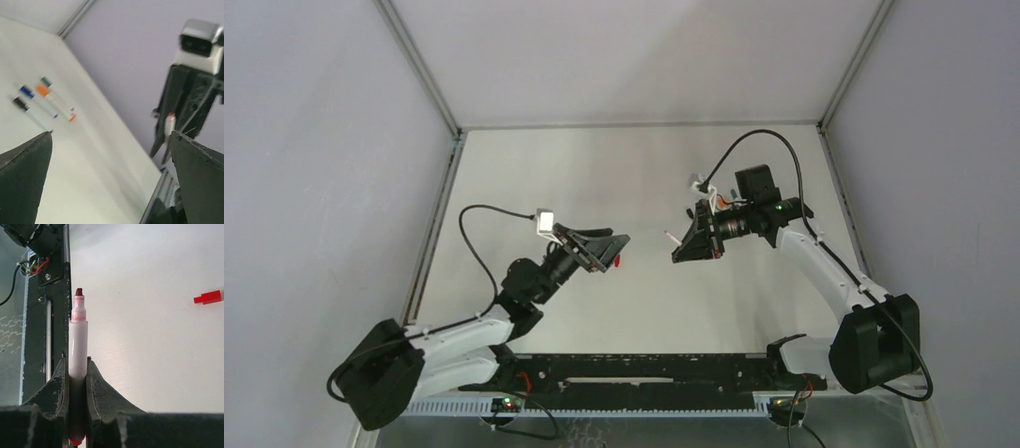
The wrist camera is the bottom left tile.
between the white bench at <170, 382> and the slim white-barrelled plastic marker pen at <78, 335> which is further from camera The white bench.
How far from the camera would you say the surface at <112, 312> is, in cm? Approx. 40.3 centimeters.
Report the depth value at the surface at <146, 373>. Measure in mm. Approx. 341 millimeters.
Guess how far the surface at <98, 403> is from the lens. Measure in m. Approx. 0.081 meters.
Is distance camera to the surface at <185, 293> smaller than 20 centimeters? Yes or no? No.
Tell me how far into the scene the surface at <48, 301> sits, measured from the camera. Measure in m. Approx. 0.478 meters.
